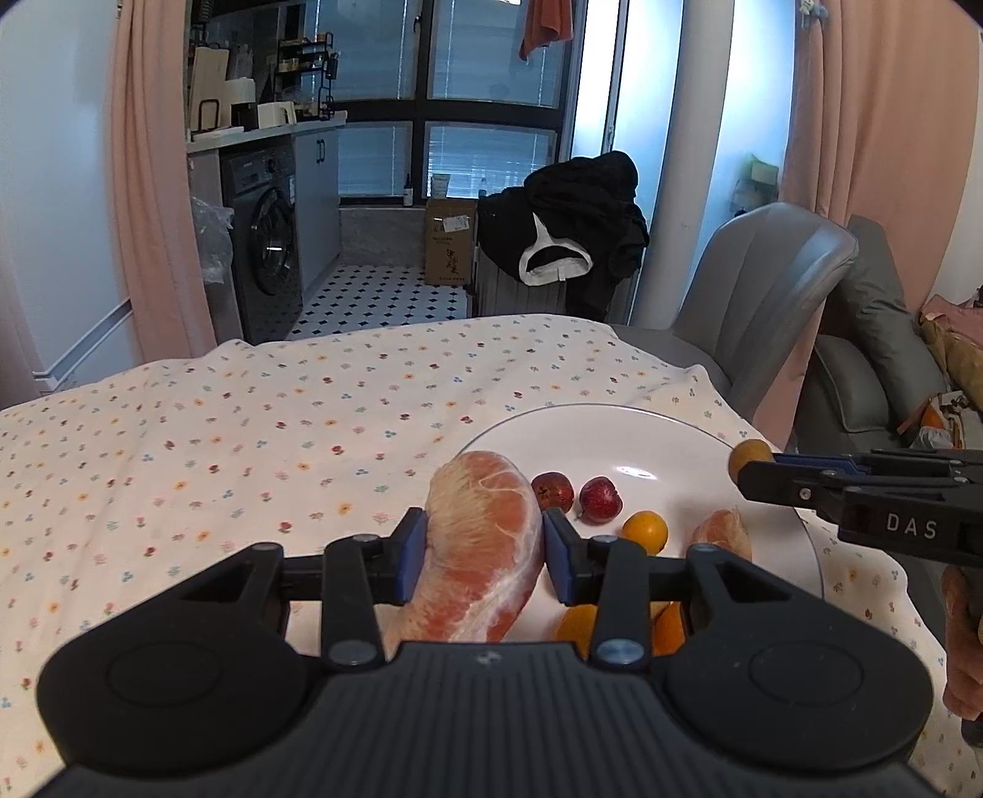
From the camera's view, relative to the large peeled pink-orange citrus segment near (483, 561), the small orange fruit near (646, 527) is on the right.
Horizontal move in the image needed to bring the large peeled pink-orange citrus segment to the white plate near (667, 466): right.
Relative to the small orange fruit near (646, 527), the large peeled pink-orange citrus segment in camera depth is closer.
